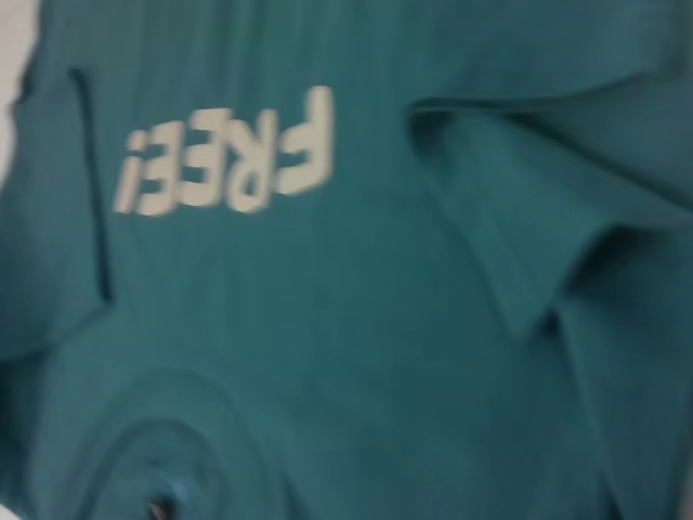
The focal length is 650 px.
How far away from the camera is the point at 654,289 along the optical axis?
0.619 ft

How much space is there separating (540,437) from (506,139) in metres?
0.10

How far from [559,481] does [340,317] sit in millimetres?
106

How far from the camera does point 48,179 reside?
0.45 meters

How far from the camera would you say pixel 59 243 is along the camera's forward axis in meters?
0.43

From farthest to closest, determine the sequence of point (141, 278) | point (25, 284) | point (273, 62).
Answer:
point (25, 284) > point (141, 278) > point (273, 62)

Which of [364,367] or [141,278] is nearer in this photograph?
[364,367]

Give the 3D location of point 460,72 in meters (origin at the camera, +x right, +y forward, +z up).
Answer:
(0.038, 0.234, 0.068)

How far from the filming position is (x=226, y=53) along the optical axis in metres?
0.35

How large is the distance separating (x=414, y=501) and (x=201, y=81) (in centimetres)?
25.0

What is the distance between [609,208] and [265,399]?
170 mm

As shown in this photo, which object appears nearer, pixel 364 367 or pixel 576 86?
pixel 576 86

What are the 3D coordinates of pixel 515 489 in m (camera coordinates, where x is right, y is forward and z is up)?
(0.051, 0.209, -0.072)

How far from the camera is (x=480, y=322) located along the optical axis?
227 mm

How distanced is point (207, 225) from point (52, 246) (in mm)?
158

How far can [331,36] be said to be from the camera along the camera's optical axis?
302mm

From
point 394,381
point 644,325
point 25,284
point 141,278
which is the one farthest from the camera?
point 25,284

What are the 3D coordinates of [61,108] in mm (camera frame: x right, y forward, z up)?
(-203, 461, 107)

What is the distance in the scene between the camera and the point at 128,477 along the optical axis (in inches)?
13.61

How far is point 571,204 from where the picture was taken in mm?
190

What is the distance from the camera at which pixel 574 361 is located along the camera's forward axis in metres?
0.20

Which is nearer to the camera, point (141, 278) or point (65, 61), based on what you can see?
point (141, 278)

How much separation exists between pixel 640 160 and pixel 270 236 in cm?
16.7
